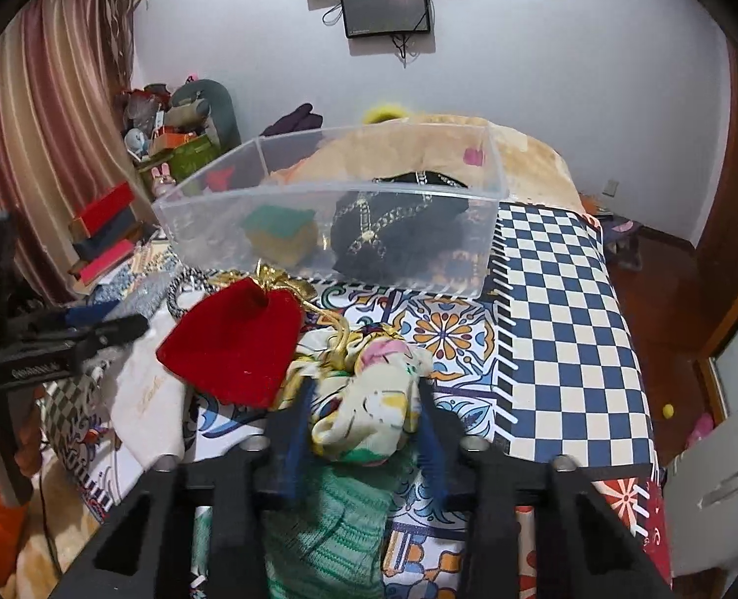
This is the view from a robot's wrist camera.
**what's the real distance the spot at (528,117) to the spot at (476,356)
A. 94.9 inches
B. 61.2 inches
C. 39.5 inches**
B

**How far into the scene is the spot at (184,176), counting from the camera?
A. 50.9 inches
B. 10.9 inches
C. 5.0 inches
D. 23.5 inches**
A

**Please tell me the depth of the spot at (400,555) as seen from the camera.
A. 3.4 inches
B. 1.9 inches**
A

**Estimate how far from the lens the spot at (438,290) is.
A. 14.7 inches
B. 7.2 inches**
B

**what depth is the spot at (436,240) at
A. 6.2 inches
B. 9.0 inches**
A

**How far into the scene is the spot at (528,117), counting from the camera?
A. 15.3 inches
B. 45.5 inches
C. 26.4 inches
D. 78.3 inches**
B

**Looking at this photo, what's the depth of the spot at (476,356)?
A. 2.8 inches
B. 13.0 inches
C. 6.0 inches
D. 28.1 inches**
C

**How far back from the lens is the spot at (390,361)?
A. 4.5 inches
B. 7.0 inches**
A

